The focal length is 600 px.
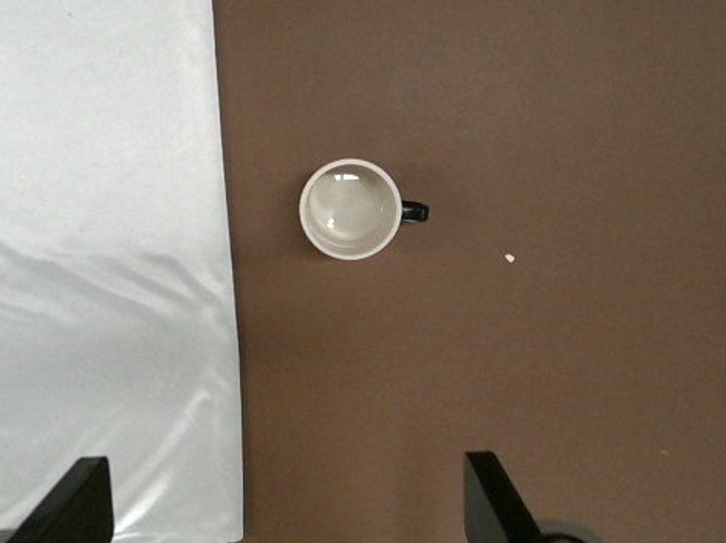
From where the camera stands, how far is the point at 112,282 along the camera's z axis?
0.64 m

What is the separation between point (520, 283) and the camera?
668 mm

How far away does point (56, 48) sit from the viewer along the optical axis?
59.1 cm

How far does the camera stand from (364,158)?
63.4cm

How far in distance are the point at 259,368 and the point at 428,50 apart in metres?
0.39

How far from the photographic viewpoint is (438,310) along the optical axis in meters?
0.67

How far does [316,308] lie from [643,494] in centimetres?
44.1

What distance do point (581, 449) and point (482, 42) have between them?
0.47m

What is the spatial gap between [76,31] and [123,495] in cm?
52.0

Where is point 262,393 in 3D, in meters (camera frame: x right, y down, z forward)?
(-0.114, 0.138, 0.678)

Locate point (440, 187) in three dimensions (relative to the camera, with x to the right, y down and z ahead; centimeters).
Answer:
(8.2, -9.0, 64.4)

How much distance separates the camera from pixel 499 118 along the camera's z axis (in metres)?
0.63

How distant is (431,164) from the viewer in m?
0.64

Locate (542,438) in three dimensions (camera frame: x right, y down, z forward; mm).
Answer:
(205, 191, 706)

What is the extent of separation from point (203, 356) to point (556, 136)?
450mm

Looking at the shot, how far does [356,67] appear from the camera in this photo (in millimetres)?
614

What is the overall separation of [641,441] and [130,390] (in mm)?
586

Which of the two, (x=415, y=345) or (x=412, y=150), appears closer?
(x=412, y=150)

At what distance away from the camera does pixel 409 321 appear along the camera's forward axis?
0.67 metres
